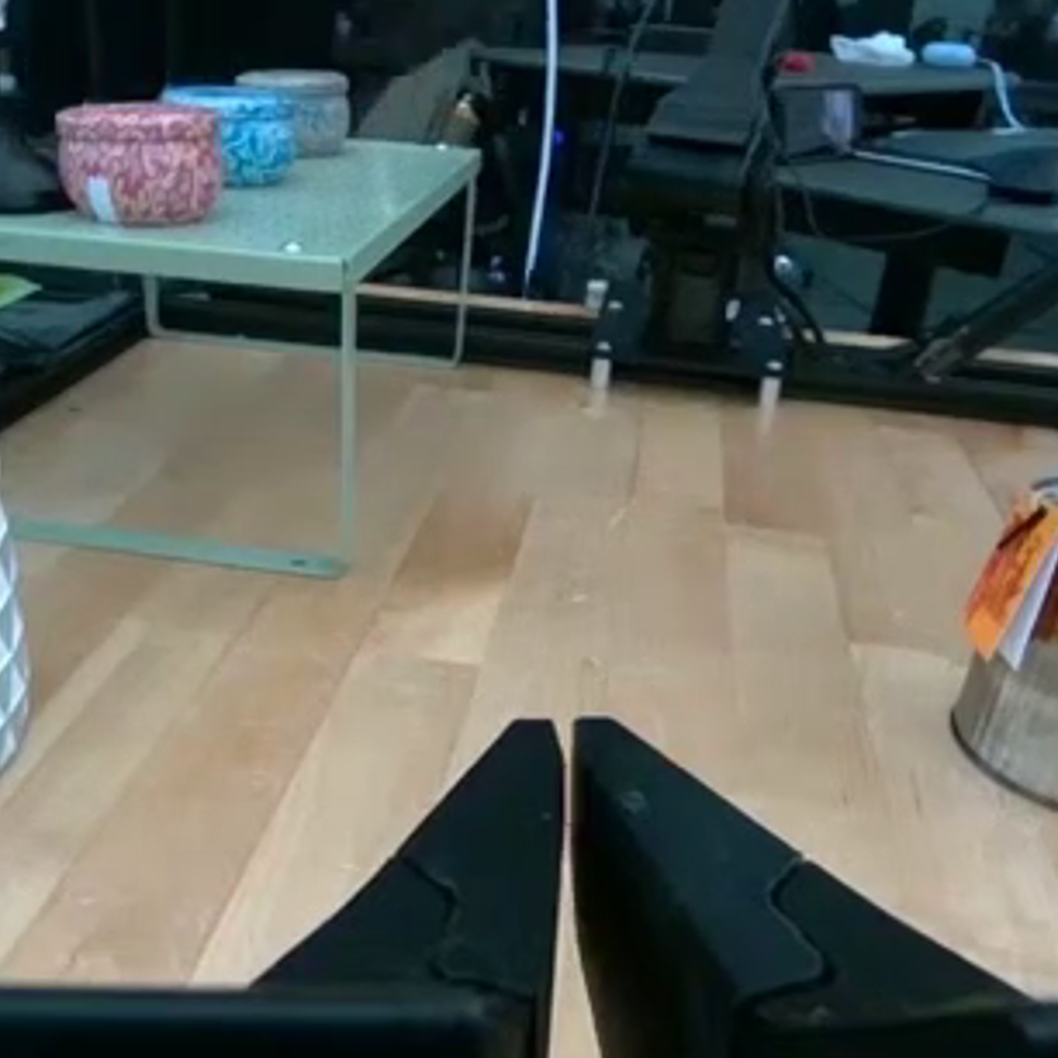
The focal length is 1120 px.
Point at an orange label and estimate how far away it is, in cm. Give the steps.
Position in the image: (1014, 575)
Opposite edges: (983, 656), (1044, 505)
Apparent size = √((1044 - 983)² + (656 - 505)²) = 163 px
True size ≈ 5.1 cm
Distance = focal length · true size / apparent size = 1120 · 5.1 / 163 = 35.0 cm
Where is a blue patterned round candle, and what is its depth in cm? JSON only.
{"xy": [254, 112], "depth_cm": 51.2}
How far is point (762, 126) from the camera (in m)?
0.644
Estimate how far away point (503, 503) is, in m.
0.543
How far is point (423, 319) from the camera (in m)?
0.764
